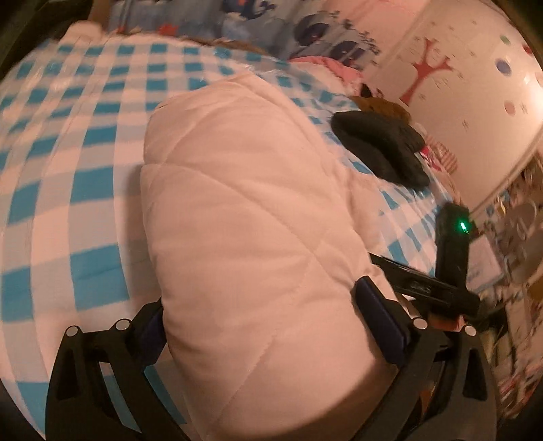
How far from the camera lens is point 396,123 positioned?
1.850 feet

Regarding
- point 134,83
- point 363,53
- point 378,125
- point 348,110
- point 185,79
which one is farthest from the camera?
point 363,53

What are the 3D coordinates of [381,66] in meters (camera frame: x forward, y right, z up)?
(1.164, 0.892, 1.249)

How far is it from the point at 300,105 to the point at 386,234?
1.635 feet

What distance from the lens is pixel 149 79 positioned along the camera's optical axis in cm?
37.1

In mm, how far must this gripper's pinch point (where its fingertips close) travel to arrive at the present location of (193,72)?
593

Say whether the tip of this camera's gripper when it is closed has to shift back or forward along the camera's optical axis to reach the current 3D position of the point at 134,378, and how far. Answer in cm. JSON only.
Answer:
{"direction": "back", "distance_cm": 9.0}

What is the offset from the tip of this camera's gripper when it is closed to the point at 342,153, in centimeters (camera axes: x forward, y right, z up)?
(37.3, 18.6, 21.3)

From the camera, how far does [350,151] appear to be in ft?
1.782

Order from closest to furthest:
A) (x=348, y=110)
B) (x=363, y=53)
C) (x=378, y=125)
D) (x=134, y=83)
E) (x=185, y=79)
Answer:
1. (x=134, y=83)
2. (x=185, y=79)
3. (x=378, y=125)
4. (x=348, y=110)
5. (x=363, y=53)

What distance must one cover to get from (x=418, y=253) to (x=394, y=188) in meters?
0.211

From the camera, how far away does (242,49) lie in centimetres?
61.3

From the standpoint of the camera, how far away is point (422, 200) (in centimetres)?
58.9

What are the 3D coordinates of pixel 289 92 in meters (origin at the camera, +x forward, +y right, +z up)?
(0.635, 0.065, 0.454)

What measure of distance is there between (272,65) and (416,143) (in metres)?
0.588

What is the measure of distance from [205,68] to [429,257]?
79.4cm

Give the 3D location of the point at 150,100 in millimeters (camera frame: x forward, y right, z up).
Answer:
(338, -253, 257)

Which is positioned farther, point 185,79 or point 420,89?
point 420,89

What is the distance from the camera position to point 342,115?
1.899ft

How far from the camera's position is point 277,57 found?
879mm

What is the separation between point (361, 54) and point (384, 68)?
0.313 metres

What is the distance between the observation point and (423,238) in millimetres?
436

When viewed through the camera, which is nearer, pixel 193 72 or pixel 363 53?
pixel 193 72

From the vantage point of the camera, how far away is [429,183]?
27.03 inches

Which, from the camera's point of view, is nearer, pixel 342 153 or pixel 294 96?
pixel 342 153

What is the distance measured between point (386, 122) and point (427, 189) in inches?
13.91

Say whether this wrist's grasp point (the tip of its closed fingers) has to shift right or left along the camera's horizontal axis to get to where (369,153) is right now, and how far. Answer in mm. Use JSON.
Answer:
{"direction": "right", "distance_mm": 284}
